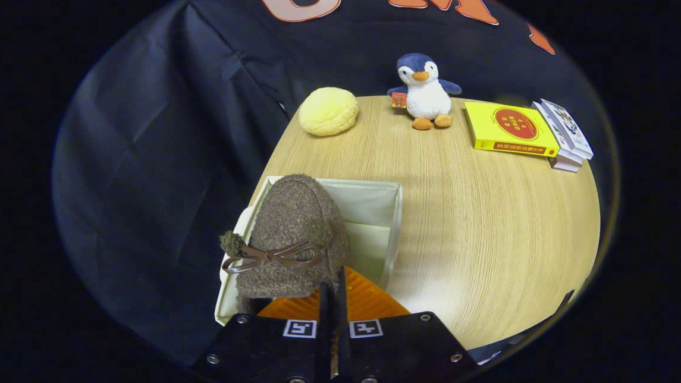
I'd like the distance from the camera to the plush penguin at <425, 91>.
38.0 centimetres.

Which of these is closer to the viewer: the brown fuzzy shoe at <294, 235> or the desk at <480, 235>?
The brown fuzzy shoe.

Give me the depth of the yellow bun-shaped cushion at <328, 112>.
44.8 centimetres.

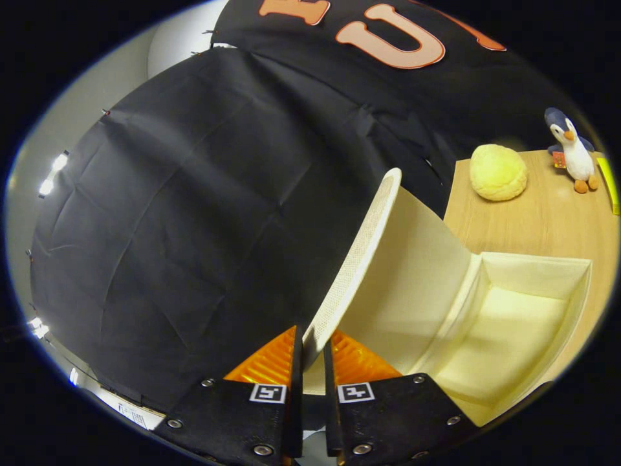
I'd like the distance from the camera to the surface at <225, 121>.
55.3 centimetres.

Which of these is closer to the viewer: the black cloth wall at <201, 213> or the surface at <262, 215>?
The black cloth wall at <201, 213>.

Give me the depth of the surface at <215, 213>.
53.9 centimetres.

